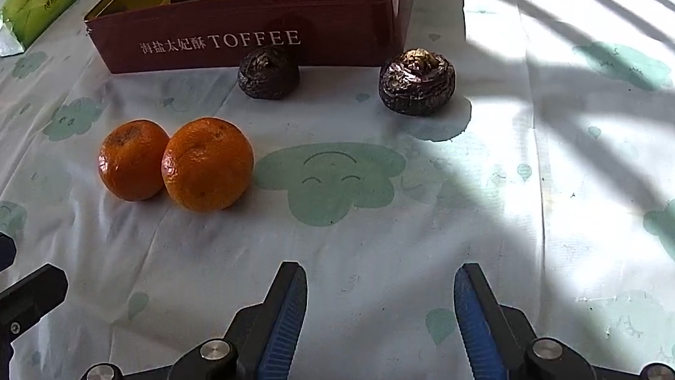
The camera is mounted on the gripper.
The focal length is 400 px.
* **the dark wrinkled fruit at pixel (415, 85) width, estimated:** 3.6 cm
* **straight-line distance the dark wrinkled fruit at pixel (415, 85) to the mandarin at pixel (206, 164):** 10.0 cm
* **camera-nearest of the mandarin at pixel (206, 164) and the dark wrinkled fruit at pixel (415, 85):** the mandarin
